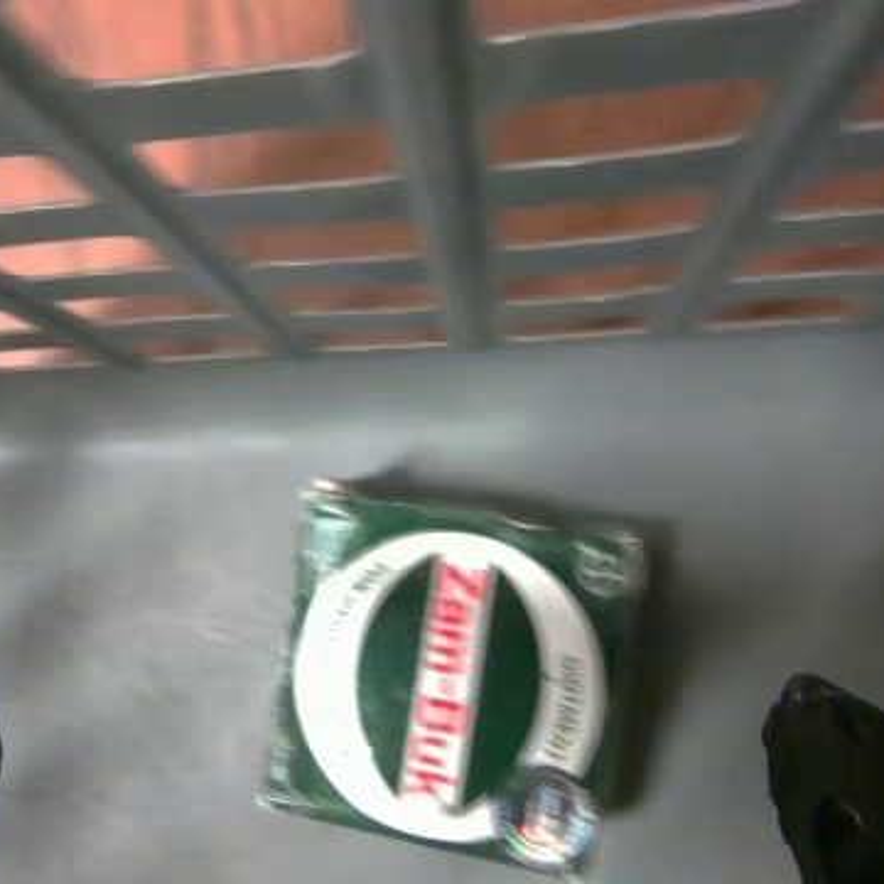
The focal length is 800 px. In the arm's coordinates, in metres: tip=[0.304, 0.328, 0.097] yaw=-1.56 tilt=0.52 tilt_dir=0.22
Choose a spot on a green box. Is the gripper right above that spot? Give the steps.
Green box: at (455, 676)
Where the gripper would land: (400, 642)
Offset right in the image: about 0.011 m
Offset up in the image: about -0.006 m
Image right, in the arm's axes = (cos(yaw), sin(yaw)) = (cos(-1.56), sin(-1.56)) = (0.011, -1.000)
Image up, in the arm's axes = (-sin(yaw), cos(yaw)) = (1.000, 0.011)
Move = offset right * image right + offset up * image up = 0.011 * (0.011, -1.000) + (-0.006) * (1.000, 0.011) = (-0.006, -0.011) m
New position = tip + move = (0.304, 0.328) + (-0.006, -0.011) = (0.298, 0.317) m
Length of the move = sqrt((-0.006)^2 + (-0.011)^2) = 0.013 m
Lined up (within 0.02 m)? 0.013 < 0.02, so yes
